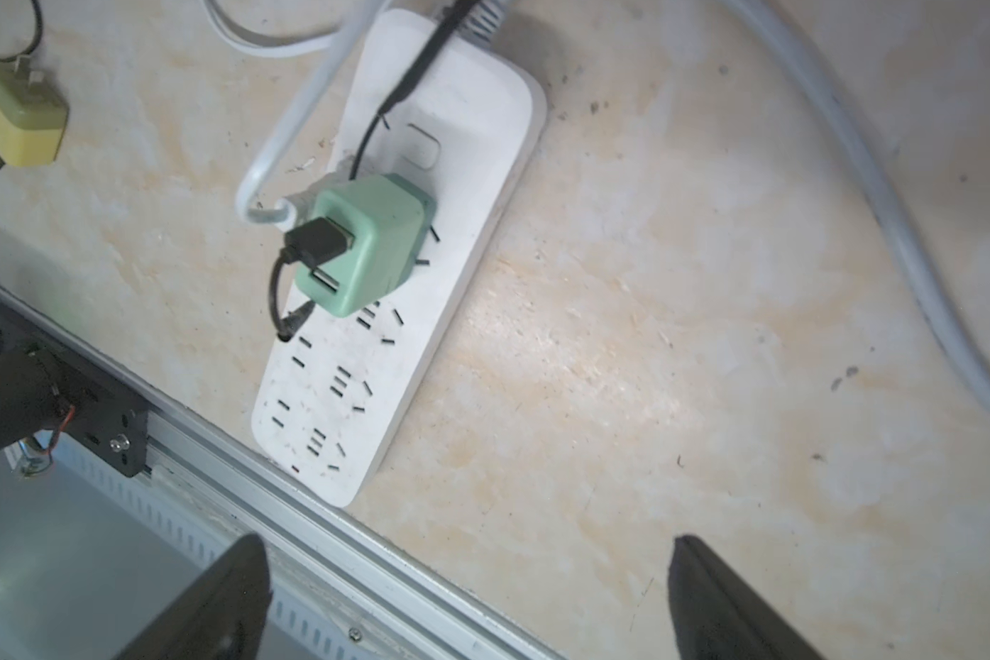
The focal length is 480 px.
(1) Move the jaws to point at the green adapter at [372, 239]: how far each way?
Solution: Move the gripper 3.3 cm left and 2.5 cm up.
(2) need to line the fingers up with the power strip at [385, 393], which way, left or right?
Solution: left
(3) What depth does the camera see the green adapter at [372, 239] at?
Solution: Around 15.5 cm.
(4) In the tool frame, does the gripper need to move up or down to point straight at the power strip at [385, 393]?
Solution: In gripper coordinates, the vertical direction toward the power strip at [385, 393] is down.
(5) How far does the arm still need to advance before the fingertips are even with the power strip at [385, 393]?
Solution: Approx. 11.3 cm.
